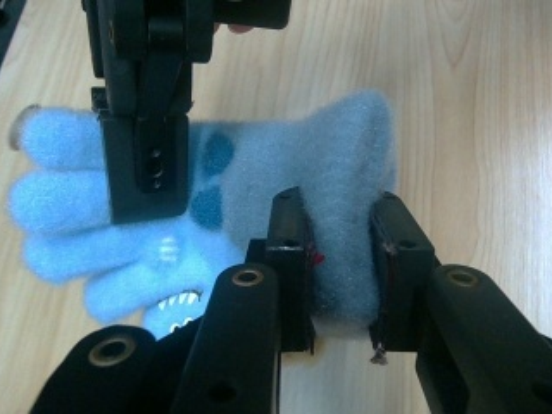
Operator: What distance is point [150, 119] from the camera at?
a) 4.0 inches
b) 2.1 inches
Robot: a
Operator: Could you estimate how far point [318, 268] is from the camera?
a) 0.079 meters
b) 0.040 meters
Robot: a
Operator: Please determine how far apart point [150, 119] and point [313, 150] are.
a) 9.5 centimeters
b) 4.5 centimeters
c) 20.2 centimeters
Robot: b
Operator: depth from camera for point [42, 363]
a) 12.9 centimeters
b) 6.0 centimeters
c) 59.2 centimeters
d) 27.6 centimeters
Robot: d
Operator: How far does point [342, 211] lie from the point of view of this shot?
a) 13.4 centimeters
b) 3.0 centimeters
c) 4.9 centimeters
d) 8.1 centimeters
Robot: d
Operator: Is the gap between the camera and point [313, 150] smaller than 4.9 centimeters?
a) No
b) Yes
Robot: a
